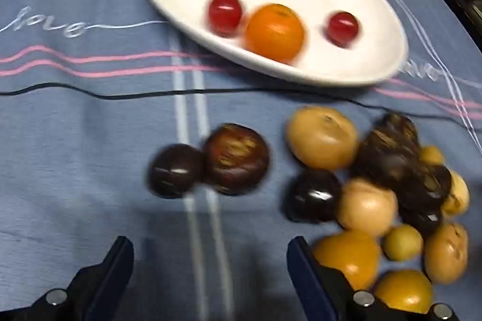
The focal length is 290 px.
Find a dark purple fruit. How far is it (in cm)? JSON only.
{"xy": [176, 169], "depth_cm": 14.6}
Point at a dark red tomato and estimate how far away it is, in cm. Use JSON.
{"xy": [341, 26], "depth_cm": 20.8}
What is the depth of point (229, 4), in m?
0.186
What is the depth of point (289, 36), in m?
0.172
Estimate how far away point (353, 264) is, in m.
0.129
